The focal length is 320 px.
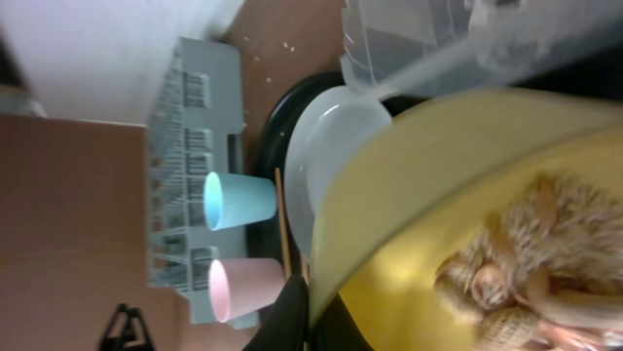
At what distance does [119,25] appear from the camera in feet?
1.951

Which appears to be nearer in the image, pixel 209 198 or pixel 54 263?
pixel 209 198

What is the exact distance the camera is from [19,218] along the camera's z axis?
3.015 feet

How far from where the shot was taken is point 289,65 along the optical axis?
42.1cm

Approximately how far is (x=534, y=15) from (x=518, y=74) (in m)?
0.031

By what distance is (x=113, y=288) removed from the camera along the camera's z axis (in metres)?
1.008

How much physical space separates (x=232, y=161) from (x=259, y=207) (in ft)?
0.493

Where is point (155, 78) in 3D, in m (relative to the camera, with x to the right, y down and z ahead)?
(-0.394, -0.246, 0.806)

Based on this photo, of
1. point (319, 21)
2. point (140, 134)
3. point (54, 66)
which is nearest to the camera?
point (319, 21)

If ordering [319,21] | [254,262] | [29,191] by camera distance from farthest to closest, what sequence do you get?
[29,191]
[254,262]
[319,21]

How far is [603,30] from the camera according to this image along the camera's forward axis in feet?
0.493

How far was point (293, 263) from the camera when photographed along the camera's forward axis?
1.316 feet

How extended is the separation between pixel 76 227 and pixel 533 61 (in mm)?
1207

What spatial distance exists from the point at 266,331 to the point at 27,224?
1.200m

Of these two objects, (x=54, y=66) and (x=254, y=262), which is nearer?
(x=254, y=262)

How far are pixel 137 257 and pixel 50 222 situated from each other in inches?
10.71

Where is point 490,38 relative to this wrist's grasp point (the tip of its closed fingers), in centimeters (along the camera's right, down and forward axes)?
(10.7, -11.5, 8.9)

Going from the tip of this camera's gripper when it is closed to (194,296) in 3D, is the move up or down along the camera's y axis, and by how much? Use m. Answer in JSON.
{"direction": "down", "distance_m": 0.144}

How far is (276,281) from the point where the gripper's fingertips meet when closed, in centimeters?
33.3

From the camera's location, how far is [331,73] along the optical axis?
318mm

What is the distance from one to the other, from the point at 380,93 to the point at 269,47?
374mm

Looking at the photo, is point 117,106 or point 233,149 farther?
point 117,106

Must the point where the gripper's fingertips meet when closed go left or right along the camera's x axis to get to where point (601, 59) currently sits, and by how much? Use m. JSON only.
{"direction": "right", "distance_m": 0.143}

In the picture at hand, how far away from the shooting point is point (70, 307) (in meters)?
0.944

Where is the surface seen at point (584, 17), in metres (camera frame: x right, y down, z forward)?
(0.134, -0.076, 0.152)

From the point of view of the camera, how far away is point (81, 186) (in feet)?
3.333

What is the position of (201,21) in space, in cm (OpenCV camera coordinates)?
(-20.5, -29.2, 60.2)
